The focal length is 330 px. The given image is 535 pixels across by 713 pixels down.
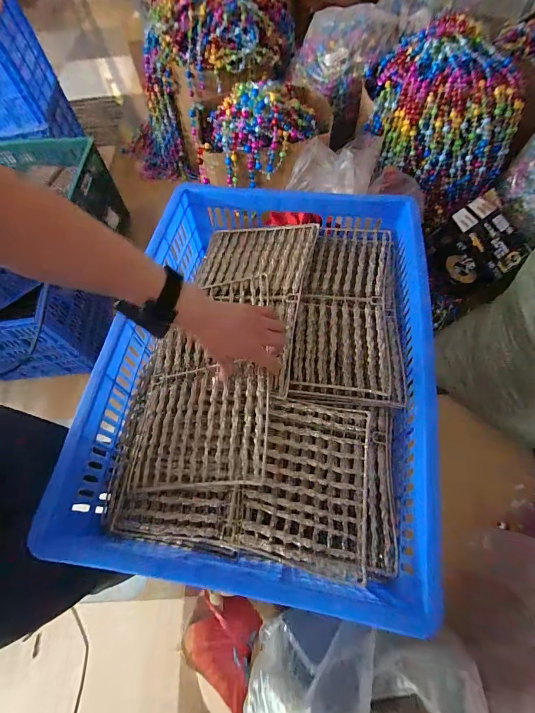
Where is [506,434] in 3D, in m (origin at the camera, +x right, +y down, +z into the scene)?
(0.842, 0.274, 1.175)

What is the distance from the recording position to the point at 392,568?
0.431 metres

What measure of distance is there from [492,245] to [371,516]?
1148 mm

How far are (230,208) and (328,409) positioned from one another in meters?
0.461

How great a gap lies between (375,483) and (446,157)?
1286 millimetres

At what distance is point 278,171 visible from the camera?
3.980 feet

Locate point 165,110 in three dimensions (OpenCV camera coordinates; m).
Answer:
(-0.497, -1.201, 1.626)

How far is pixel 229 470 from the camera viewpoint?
0.483 metres

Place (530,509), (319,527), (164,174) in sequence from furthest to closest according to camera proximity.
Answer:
(164,174) > (530,509) > (319,527)

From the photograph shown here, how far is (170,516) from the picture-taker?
0.472m

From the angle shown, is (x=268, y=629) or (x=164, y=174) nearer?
(x=268, y=629)

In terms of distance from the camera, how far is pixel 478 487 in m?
1.179

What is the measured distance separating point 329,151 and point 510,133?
2.109ft

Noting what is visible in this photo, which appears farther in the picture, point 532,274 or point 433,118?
point 433,118

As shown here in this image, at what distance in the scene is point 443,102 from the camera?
1.187m

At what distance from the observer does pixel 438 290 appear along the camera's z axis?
135.8cm

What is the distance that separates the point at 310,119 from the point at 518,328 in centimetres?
104.5

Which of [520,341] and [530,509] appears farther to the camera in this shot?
[520,341]

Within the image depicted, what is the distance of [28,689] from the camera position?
1.071m

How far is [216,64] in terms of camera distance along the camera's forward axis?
1441mm

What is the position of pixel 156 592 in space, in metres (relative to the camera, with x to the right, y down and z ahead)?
(-0.336, 0.716, 1.009)

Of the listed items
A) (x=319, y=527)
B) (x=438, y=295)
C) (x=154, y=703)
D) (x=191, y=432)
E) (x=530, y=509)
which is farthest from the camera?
(x=438, y=295)

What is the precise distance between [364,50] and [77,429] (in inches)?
66.63
